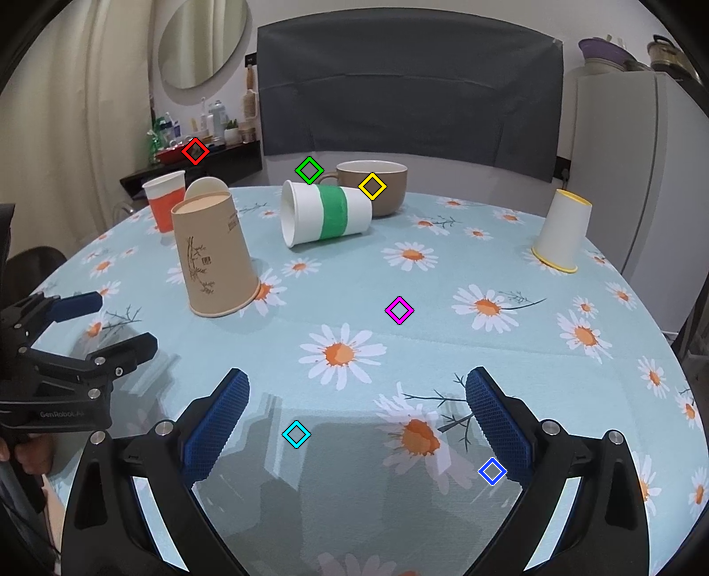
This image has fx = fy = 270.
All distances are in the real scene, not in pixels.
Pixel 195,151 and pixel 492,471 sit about 52.1 inches from each other.
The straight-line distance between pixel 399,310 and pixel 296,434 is 4.8 inches.
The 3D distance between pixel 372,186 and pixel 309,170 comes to 31.6 inches.
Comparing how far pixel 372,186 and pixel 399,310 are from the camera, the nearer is pixel 399,310.
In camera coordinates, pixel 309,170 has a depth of 39.7 inches.
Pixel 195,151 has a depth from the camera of 36.3 inches.
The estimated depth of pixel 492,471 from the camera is 4.2 inches.
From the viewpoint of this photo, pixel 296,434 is 5.1 inches away.
